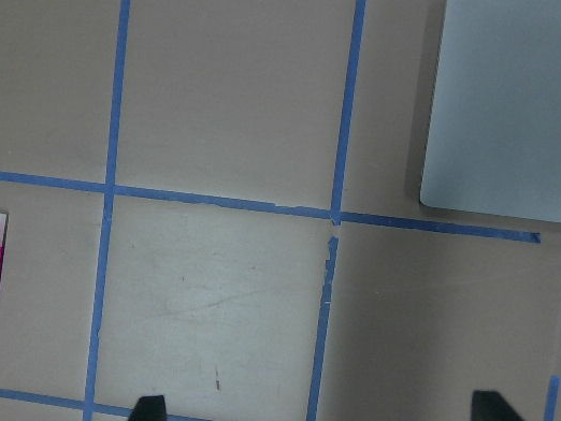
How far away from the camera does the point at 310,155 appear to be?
1.686 ft

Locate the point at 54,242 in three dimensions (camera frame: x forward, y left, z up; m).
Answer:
(0.534, 0.244, -0.034)

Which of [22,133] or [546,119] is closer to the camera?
[546,119]

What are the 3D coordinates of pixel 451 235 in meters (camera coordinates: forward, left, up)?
(0.507, -0.174, -0.026)

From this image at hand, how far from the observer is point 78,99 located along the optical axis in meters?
0.528

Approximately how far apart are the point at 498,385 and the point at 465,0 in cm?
38.7

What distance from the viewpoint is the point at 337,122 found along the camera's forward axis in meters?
0.511

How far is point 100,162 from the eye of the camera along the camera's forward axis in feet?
1.734

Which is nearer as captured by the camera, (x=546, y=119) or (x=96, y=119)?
(x=546, y=119)

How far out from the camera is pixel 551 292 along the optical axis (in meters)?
0.502

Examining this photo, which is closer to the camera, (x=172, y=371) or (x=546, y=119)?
(x=546, y=119)

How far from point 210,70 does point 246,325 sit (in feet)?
0.884

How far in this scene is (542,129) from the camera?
1.610 ft

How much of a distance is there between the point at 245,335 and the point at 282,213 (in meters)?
0.136

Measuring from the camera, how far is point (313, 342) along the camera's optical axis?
1.705ft

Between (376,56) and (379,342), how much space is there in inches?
11.50

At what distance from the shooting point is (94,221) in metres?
0.531

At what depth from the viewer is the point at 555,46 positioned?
0.488 meters

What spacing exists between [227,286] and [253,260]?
0.128 feet

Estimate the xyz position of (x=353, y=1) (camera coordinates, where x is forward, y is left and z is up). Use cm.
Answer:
(50.6, -7.3, 20.9)

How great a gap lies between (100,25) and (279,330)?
0.370 m
